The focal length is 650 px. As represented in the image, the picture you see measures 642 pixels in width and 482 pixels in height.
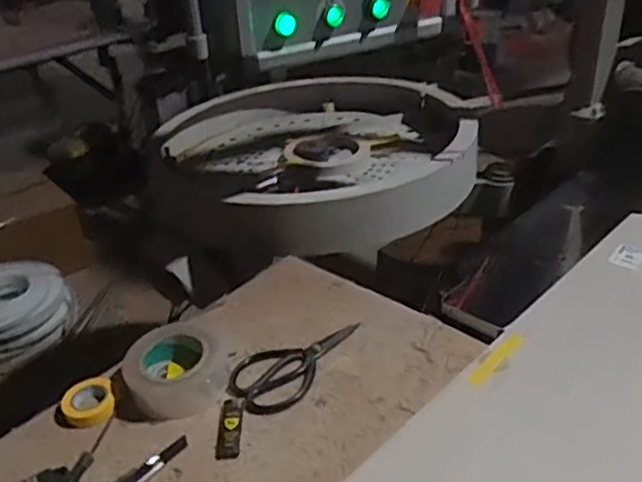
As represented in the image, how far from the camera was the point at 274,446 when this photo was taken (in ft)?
2.39

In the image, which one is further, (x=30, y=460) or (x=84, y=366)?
(x=84, y=366)

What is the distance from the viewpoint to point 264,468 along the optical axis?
27.70 inches

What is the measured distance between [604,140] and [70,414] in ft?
3.22

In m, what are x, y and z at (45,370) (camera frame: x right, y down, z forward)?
(-0.948, 0.446, 2.244)

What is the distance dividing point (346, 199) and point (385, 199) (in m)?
0.07

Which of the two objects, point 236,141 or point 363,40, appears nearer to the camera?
point 363,40

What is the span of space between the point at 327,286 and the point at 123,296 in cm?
171.1

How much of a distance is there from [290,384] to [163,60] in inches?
69.76

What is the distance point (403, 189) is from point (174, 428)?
1.754 feet

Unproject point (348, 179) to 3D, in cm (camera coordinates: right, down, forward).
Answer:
(5.5, -12.1, 129.1)

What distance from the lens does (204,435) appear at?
75.0 cm

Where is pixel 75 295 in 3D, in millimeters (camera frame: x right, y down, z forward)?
(-910, 201, 2420)

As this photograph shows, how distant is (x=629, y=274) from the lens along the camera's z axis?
1.02m

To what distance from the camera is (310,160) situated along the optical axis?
132.4 cm

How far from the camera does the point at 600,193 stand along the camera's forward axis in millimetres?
1232

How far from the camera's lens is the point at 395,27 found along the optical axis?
0.96m

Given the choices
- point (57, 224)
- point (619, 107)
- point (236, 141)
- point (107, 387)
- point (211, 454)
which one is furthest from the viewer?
point (57, 224)

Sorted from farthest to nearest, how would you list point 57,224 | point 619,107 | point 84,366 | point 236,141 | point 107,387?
point 57,224
point 84,366
point 236,141
point 619,107
point 107,387

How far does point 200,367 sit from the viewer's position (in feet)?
2.63

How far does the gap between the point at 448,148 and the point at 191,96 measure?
1415 mm

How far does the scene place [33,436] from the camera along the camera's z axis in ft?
2.52

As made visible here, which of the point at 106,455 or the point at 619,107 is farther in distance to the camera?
the point at 619,107
